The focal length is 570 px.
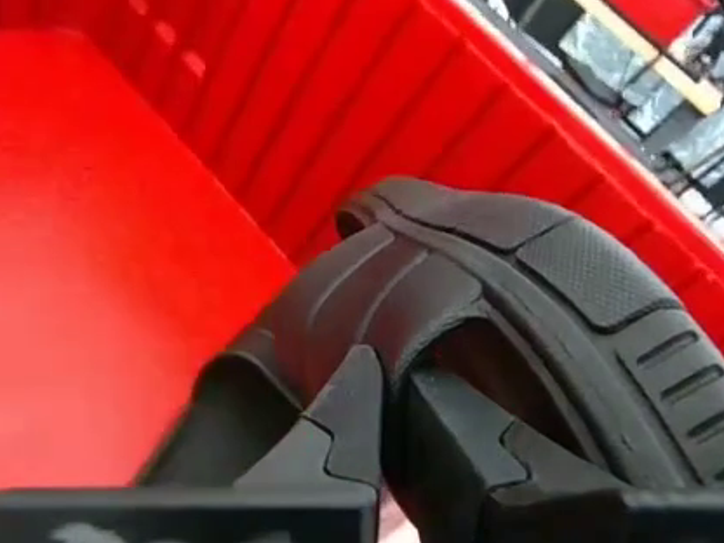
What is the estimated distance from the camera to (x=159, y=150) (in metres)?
0.395

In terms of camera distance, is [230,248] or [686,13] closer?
[230,248]

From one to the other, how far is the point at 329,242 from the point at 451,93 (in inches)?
5.00

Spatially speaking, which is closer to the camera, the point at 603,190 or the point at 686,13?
the point at 603,190

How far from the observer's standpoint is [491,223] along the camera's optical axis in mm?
116

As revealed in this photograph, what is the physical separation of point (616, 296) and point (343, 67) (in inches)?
10.67

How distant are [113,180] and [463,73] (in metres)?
0.226

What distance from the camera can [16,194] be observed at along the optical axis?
1.019ft

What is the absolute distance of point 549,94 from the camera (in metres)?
0.293

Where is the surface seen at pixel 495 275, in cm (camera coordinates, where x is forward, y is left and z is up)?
(10.6, -2.4, -0.1)

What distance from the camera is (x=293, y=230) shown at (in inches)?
15.57

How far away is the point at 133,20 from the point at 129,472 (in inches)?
12.20

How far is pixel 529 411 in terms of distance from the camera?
0.314 ft

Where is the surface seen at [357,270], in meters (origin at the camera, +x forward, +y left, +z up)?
(0.133, 0.001, 0.000)

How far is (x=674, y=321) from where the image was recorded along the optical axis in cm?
9.7

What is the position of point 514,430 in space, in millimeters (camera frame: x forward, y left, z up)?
(72, -19, -20)

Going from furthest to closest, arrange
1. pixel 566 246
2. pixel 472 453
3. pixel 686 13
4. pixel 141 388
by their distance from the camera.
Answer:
pixel 686 13
pixel 141 388
pixel 566 246
pixel 472 453

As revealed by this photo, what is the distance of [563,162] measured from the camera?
0.297 meters

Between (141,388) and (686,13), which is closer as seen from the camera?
(141,388)

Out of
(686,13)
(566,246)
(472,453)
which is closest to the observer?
(472,453)

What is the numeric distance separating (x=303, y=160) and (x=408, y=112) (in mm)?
81

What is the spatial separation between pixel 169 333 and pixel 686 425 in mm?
275

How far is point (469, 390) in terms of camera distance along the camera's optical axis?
85mm
